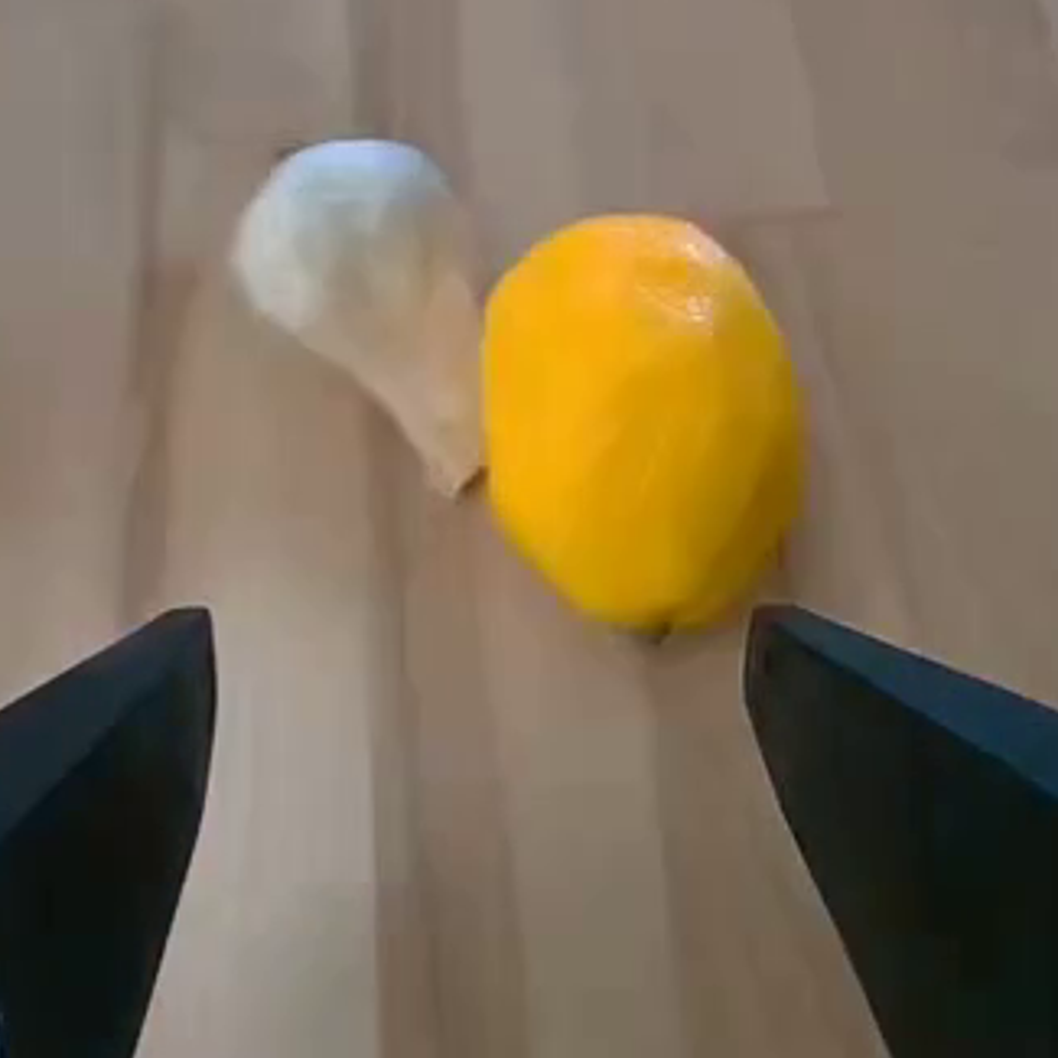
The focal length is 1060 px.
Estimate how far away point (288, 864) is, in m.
0.17
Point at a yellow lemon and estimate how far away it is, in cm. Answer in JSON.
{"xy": [636, 418], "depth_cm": 14.3}
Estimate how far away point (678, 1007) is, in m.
0.16
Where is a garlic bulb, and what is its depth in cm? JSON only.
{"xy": [369, 258], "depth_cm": 17.2}
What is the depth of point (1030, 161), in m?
0.20
